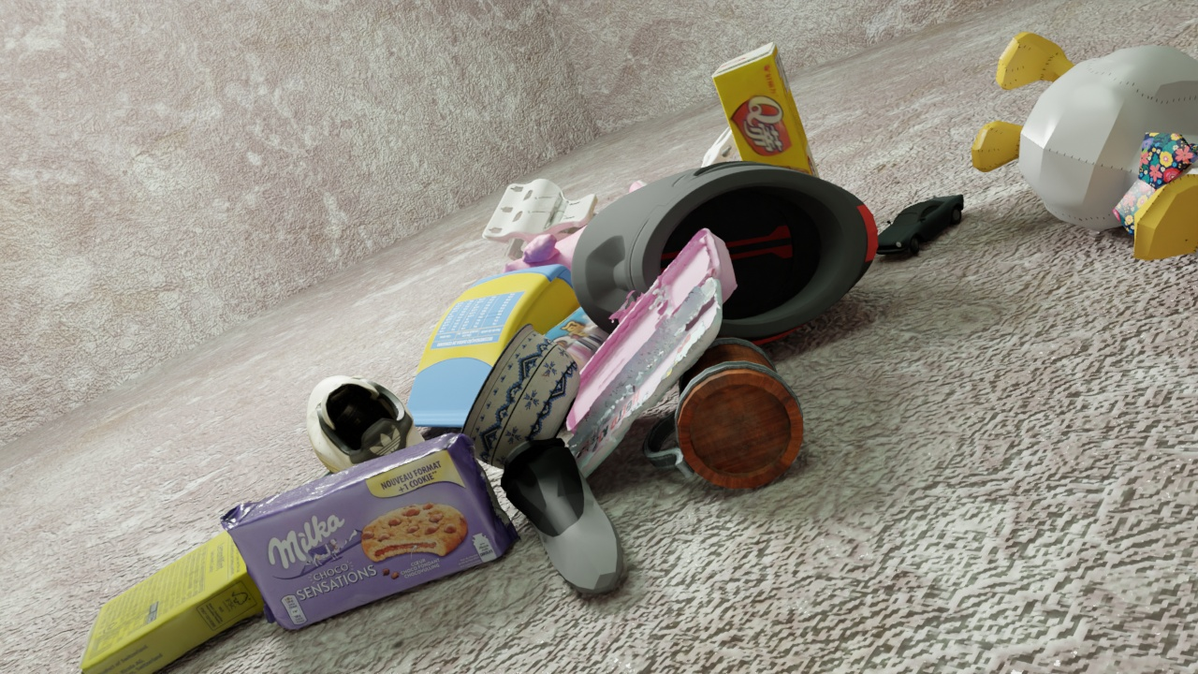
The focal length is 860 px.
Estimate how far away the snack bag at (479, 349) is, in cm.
92.7
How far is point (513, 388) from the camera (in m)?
0.639
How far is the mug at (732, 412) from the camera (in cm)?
59.9
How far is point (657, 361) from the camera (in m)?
0.639
